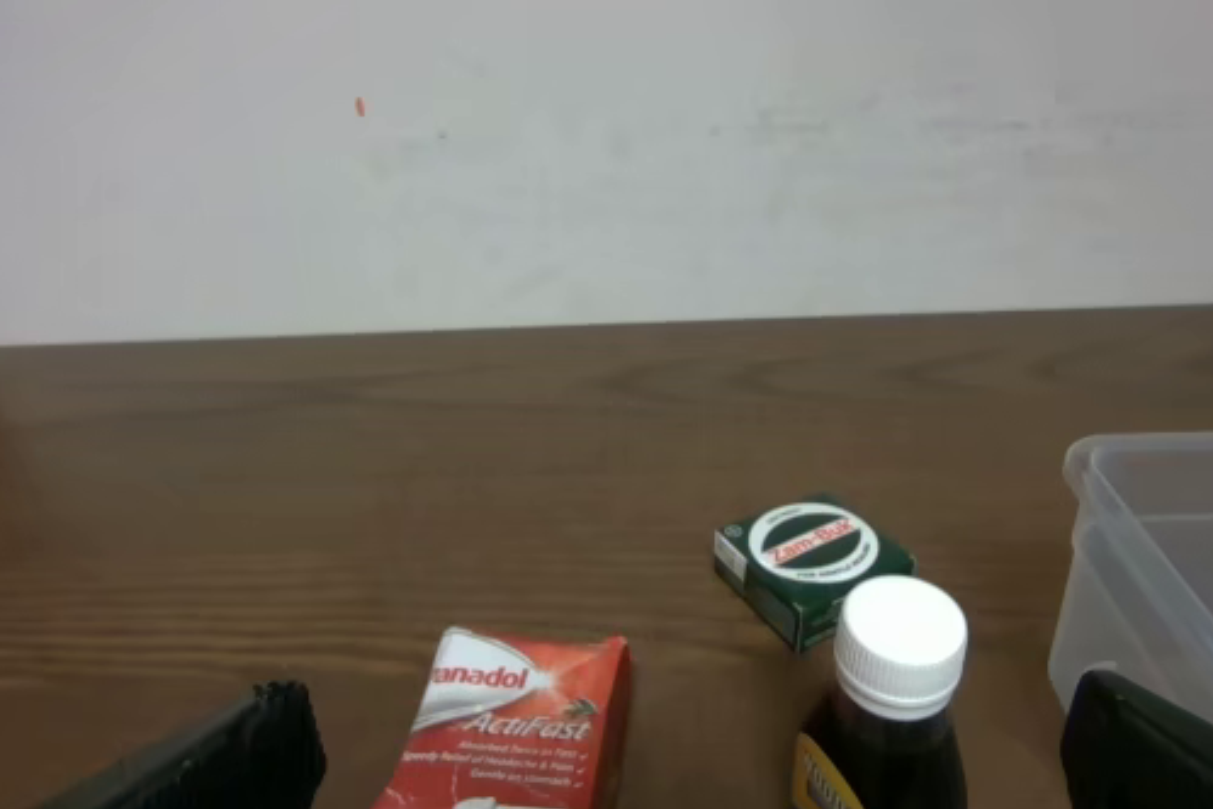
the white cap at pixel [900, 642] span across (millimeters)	28
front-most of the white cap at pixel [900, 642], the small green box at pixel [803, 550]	white cap
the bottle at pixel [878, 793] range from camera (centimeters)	20
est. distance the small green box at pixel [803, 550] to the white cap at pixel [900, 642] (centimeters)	16
